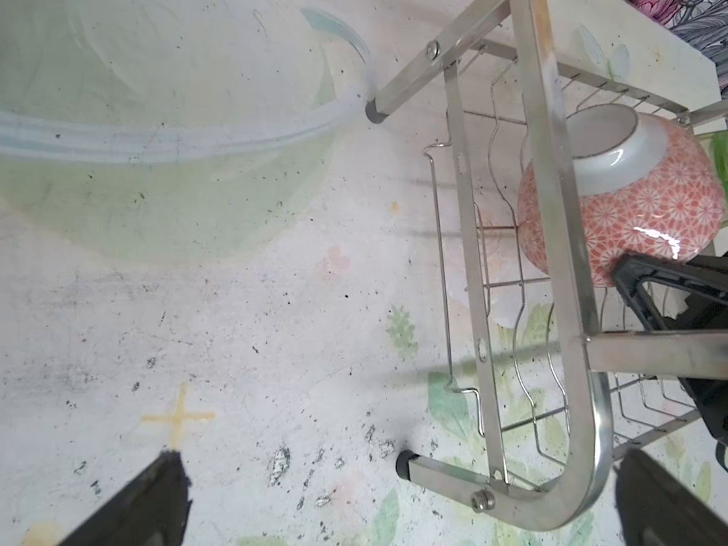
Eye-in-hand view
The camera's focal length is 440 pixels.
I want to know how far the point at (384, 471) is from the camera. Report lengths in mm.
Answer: Maybe 289 mm.
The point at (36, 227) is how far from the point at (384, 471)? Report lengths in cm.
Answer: It comes to 22.5 cm.
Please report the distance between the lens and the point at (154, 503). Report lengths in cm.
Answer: The camera is 8.8 cm from the point at (154, 503).
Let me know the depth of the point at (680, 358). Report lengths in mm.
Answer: Its depth is about 139 mm.
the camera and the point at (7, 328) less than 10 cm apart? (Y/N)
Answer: N.
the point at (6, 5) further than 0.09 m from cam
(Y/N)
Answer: Y.
